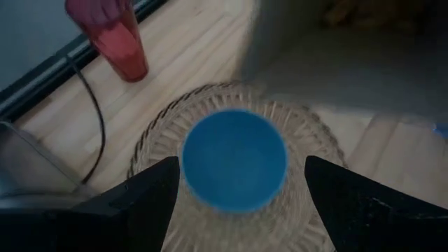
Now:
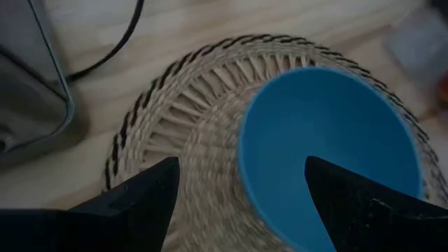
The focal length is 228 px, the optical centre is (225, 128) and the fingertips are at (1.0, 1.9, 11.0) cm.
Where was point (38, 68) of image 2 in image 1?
[60, 186]
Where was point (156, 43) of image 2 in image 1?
[122, 135]
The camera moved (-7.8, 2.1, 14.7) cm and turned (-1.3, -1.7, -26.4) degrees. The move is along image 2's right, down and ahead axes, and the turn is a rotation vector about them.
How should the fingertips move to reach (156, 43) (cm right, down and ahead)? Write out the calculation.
Same point in image 1: (122, 135)
Lens distortion: small
With the camera's turn undone = (122, 135) rotated by (1.3, 1.7, 26.4) degrees = (138, 85)
Disparity in y = 85 − 43 = 42 px
Pixels from centre = 85 − 128 = -43 px
Depth = (focal length × move down − pixels from centre × move ahead) / disparity = (228 × 2.1 − (-43) × 14.7) / 42 = (478.8 − (-632.1)) / 42 = 1110.9 / 42 = 26.5 cm
Right of the camera = (x − centre x) × depth / focal length = (156 − 225) × 26.5 / 228 = -8.0 cm
Down from the camera = (y − centre y) × depth / focal length = (43 − 128) × 26.5 / 228 = -9.9 cm
From the fingertips = (right, down, depth) − fingertips = (-8.0, -9.9, 26.5) − (1.0, 1.9, 11.0) = (-9.0, -11.8, 15.5) cm
Is that point where the fingertips would close? no
